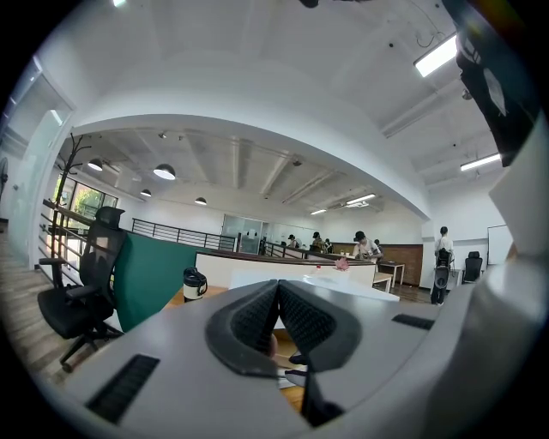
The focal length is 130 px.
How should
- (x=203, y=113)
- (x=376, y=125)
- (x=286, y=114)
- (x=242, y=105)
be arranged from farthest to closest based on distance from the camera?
1. (x=376, y=125)
2. (x=286, y=114)
3. (x=242, y=105)
4. (x=203, y=113)

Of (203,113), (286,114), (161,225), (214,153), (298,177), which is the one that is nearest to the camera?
(203,113)

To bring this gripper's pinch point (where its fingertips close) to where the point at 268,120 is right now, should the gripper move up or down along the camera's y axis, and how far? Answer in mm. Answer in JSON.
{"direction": "up", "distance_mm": 1073}

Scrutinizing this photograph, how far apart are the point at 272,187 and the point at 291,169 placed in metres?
1.588

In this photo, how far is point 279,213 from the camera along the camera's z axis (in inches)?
248.70

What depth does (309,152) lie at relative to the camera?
134.0 centimetres

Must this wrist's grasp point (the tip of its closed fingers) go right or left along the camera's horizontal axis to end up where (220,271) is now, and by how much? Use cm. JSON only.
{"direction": "left", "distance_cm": 38.1}

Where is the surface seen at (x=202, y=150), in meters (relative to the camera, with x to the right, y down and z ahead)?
(-2.359, -2.192, 3.497)

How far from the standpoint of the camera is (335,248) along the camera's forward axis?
5811 millimetres

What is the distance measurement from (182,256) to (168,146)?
4.475m

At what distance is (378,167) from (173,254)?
2.681 m

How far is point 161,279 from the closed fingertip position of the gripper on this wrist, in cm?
105.3

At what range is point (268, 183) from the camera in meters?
5.232

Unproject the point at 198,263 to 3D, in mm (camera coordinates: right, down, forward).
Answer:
(-511, 292, 752)

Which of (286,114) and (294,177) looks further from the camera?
(294,177)

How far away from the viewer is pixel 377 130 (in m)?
1.835

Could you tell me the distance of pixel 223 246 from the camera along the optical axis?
598.4cm

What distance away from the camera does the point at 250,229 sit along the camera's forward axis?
20.524ft

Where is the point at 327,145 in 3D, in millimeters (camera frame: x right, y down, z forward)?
(586, -858, 1322)

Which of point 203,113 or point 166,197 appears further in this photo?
point 166,197

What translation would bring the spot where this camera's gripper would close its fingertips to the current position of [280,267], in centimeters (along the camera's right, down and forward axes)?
(2.4, 29.9, 79.3)

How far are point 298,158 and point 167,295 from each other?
3.074 m

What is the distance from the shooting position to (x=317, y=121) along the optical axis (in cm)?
136.2

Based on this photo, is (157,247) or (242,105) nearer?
(157,247)

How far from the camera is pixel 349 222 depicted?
5.594m

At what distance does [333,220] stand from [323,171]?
329.3 cm

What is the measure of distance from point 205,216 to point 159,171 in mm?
3911
